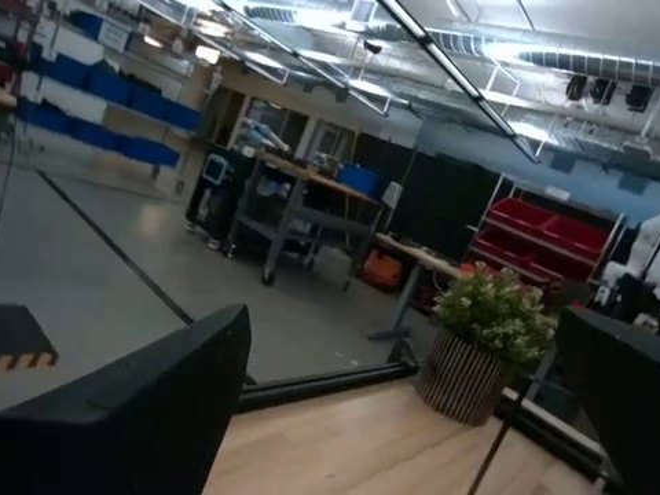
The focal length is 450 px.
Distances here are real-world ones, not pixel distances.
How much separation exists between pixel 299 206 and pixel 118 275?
159.5 centimetres

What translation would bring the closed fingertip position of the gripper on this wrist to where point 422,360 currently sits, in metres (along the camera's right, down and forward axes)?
(0.133, 0.166, 0.610)

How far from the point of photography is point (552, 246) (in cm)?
354.9

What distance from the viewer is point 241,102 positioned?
4958mm

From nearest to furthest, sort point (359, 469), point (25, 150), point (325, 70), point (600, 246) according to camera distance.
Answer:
point (359, 469)
point (600, 246)
point (25, 150)
point (325, 70)

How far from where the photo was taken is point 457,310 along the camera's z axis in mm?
657

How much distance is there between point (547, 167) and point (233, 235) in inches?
128.17

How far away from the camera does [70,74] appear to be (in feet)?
13.381

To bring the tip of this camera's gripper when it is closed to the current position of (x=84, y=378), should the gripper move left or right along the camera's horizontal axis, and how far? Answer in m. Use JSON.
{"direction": "left", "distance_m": 0.057}

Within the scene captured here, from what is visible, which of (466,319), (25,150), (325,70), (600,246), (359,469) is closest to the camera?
(359,469)

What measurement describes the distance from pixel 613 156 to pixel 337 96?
3.003m

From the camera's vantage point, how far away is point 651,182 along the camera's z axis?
402.1 cm

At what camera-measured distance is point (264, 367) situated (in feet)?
8.070

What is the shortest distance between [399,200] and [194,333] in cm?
434.6

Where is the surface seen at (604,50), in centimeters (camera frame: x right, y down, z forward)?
(201.1, -145.0, 307.9)

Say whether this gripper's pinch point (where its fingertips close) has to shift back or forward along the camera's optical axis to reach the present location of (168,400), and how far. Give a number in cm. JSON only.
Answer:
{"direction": "back", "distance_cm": 3.5}

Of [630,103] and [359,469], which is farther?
[630,103]

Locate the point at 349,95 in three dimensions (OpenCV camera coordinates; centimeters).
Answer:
(24.0, -174.5, 513.2)

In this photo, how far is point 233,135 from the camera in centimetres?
483.7

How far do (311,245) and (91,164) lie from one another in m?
2.431

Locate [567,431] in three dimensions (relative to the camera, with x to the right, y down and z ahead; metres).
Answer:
(0.434, 0.337, 0.770)

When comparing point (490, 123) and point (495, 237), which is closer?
point (495, 237)

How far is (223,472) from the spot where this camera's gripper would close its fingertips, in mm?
343

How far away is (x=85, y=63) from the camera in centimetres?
410.2

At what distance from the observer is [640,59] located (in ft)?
9.731

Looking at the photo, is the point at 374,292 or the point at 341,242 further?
the point at 374,292

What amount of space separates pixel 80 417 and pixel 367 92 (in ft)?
17.518
